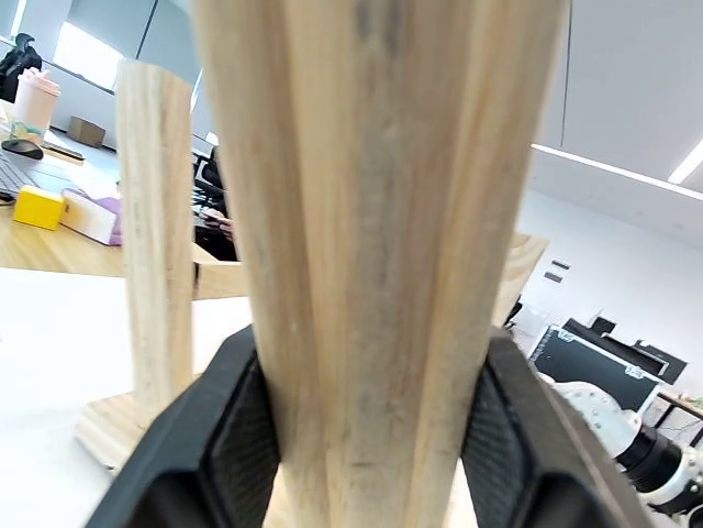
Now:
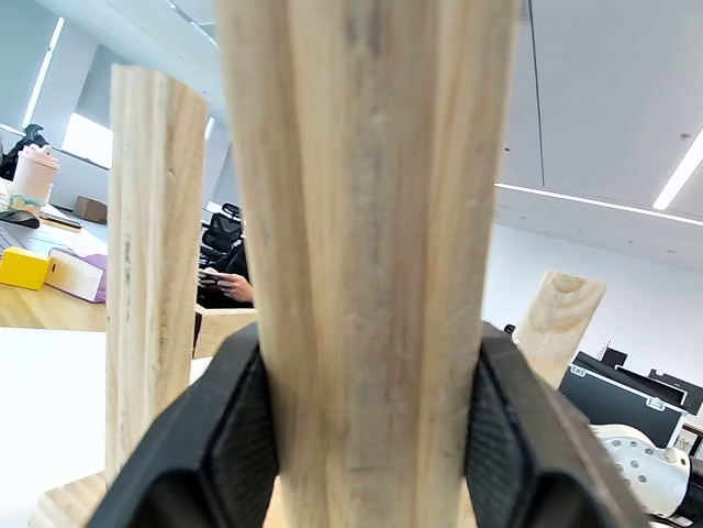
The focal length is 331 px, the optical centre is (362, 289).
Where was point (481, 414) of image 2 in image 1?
on the gripper
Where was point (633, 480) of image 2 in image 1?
hidden
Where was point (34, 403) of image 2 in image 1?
[72, 343]
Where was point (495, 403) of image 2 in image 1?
on the gripper
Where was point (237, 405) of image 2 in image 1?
on the gripper
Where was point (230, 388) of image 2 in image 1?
on the gripper
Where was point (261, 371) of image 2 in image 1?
on the gripper
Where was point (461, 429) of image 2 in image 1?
on the gripper
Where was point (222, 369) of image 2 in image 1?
on the gripper
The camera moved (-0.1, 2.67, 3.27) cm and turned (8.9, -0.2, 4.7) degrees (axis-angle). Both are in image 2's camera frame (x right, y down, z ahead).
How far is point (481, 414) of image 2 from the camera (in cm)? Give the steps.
Match in image 1: it moves with the camera, so can't triangulate
Depth by eye ~ 6.5 cm
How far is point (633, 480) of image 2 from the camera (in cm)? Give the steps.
Match in image 1: hidden, so can't triangulate
Depth by eye ~ 27.3 cm
